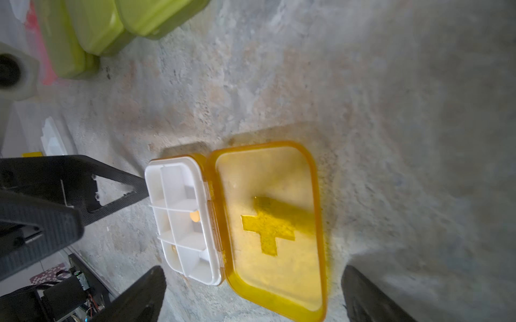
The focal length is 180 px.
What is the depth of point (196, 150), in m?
0.14
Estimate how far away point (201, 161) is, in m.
0.13
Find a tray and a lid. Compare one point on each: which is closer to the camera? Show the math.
Tray: at (181, 217), depth ≈ 15.1 cm
Lid: at (273, 223), depth ≈ 11.5 cm
Comparison: 11.5 < 15.1
Answer: lid
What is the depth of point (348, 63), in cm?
7.7
